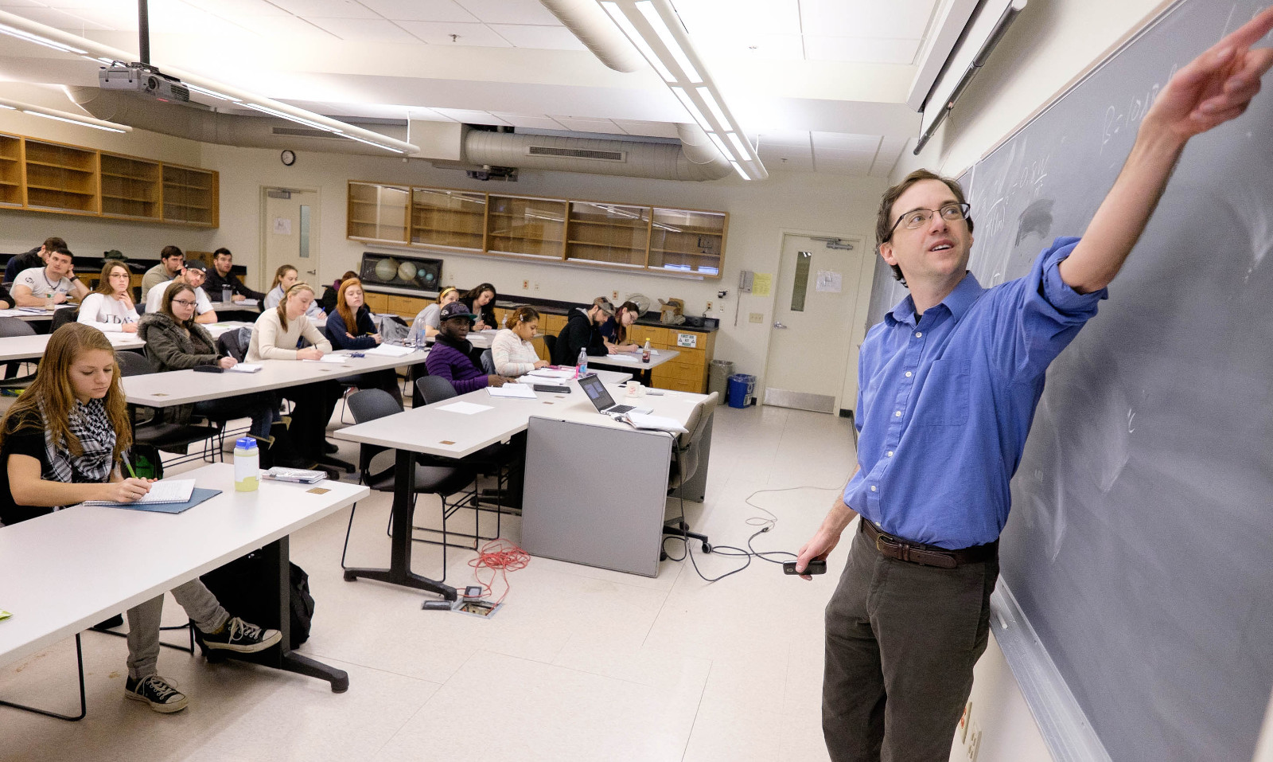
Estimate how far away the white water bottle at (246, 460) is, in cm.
237.9
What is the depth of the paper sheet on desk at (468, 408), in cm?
403.7
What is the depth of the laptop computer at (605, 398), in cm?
422.7
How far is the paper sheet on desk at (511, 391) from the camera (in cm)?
460.9
